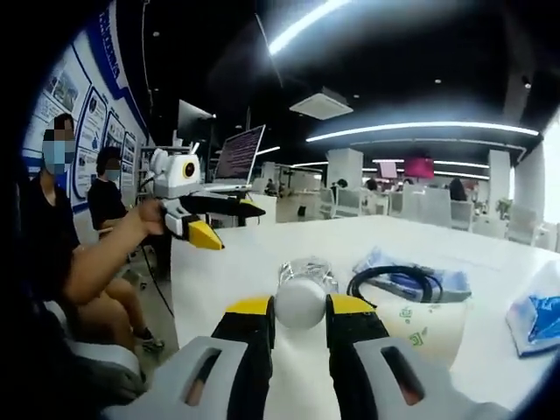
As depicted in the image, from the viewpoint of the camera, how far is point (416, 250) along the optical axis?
45.6cm

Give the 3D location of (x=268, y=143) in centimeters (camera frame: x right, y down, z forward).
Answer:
(-96.2, -218.7, 547.1)

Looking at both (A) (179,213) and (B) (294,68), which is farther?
(B) (294,68)

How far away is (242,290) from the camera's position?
0.250 m

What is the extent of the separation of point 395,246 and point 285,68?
3086 millimetres

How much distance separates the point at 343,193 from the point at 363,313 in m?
3.350

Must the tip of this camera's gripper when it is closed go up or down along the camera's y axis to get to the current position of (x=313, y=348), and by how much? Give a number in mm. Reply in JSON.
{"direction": "down", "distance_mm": 81}

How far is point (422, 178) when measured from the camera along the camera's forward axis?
2853 mm

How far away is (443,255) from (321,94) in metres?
3.249

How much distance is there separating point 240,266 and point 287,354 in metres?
0.217

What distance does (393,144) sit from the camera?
488.8 cm

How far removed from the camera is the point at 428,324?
3.86 inches

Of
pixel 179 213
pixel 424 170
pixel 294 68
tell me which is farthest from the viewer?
pixel 424 170

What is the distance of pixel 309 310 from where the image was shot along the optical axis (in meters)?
0.099

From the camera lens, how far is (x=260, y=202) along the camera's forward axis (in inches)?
83.32

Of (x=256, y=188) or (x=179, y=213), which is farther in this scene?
(x=256, y=188)

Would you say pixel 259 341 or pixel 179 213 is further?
pixel 179 213

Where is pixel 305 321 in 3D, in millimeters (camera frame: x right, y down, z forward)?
(4, 64, 97)

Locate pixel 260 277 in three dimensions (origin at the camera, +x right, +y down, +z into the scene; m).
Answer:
(-0.066, 0.110, 0.297)

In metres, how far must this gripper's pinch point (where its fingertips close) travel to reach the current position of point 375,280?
0.195

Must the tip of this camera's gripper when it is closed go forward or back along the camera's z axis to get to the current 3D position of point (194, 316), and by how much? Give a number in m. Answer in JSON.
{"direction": "forward", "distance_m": 0.045}

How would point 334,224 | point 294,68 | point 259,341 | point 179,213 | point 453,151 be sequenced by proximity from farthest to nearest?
point 453,151 → point 294,68 → point 334,224 → point 179,213 → point 259,341

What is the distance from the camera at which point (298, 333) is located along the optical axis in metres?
0.173

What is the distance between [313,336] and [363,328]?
0.130 m

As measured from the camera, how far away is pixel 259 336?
0.066 m

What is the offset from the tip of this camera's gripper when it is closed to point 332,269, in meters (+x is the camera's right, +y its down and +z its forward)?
(0.055, 0.055, 0.222)

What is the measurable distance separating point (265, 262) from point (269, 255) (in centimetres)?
4.5
